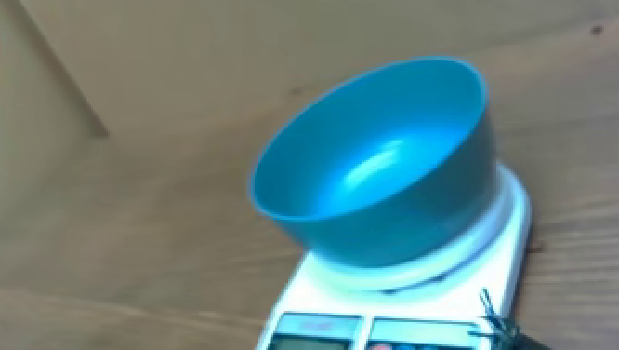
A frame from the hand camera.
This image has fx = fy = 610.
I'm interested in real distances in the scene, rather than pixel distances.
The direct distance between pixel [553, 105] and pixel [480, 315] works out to twenty-three centimetres.
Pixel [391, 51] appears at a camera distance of seventy-two centimetres.
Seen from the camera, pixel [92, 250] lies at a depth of seventy-three centimetres.
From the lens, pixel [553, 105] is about fifty-three centimetres away.
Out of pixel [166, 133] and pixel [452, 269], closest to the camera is pixel [452, 269].
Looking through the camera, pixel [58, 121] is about one hundred five centimetres away.
